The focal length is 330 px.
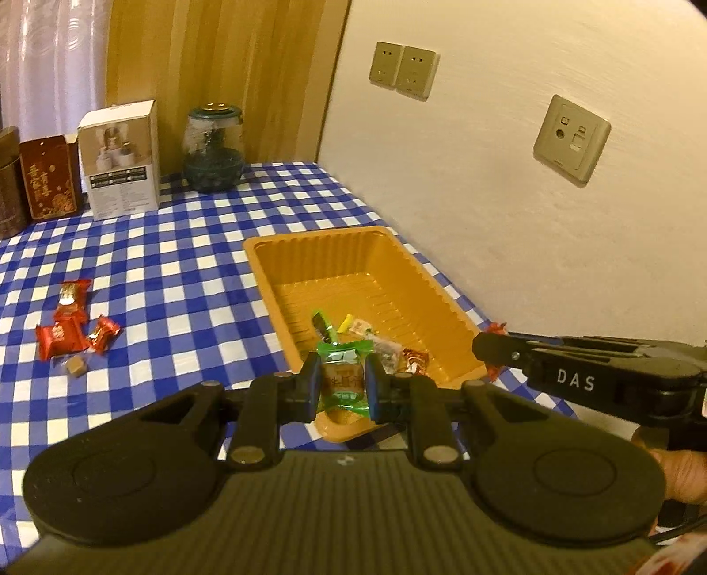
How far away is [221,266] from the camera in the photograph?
451mm

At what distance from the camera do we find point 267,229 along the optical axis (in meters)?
0.539

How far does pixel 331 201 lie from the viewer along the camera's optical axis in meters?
0.659

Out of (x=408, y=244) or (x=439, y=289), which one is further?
(x=408, y=244)

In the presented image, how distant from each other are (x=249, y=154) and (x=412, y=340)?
0.563m

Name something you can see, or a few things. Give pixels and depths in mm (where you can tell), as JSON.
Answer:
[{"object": "orange tray", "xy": [309, 248], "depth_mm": 437}, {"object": "glass jar", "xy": [214, 148]}, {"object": "brown tin", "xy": [9, 186]}, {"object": "small brown cube", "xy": [75, 366], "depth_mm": 263}, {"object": "white box", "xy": [122, 159], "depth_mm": 432}, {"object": "red box", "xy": [51, 177]}]

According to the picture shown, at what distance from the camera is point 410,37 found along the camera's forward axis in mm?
461

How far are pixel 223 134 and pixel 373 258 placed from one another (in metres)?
0.355

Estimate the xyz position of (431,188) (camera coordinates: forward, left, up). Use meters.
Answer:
(0.520, -0.147, 0.152)

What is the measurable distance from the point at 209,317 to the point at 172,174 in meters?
0.431

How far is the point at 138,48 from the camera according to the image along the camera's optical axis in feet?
1.354

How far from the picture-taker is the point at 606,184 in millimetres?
277

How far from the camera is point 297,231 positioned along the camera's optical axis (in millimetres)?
553

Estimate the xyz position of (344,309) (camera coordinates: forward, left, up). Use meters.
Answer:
(0.430, -0.002, -0.038)

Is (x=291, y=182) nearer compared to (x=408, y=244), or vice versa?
(x=408, y=244)

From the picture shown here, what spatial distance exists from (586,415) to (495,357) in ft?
1.056

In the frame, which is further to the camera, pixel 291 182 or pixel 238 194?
pixel 291 182

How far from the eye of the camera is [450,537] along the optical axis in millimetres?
38
